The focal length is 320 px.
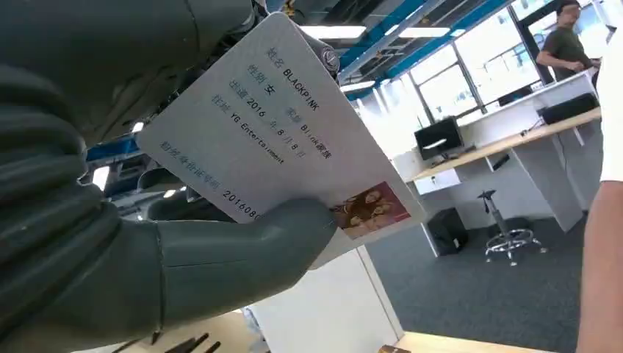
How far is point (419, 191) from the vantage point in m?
3.04
